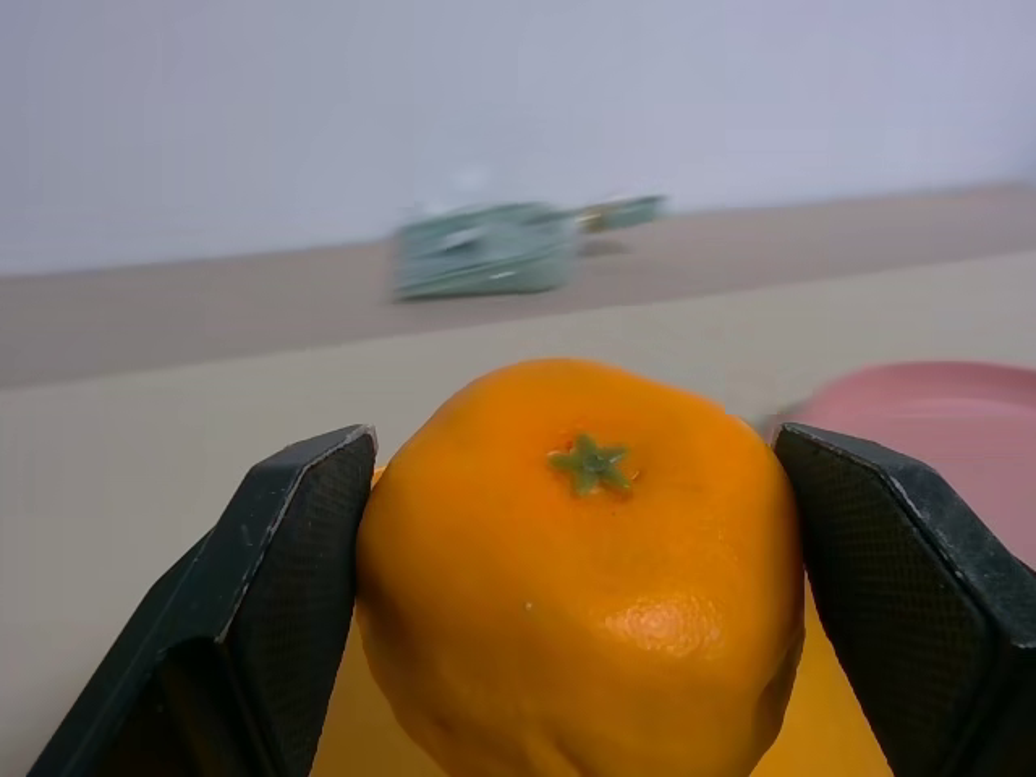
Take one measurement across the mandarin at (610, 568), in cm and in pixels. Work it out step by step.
Physical size ≈ 5.8 cm
Opposite edges: (358, 568), (802, 568)
Apparent size = 802 - 358 = 444 px
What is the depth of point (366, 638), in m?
0.09
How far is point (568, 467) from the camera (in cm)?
8.3
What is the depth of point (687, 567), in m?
0.07
